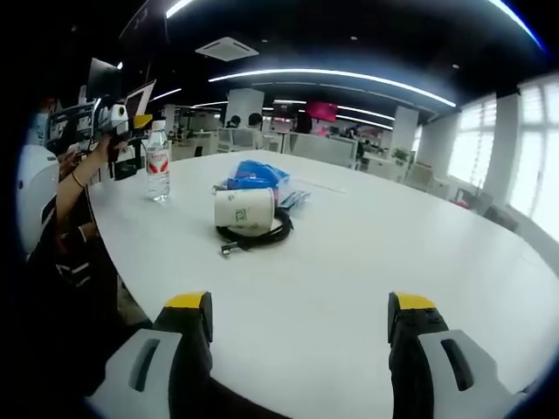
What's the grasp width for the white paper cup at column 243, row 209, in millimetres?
roughly 88 mm
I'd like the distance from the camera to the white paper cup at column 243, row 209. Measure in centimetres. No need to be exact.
26 cm from the camera.
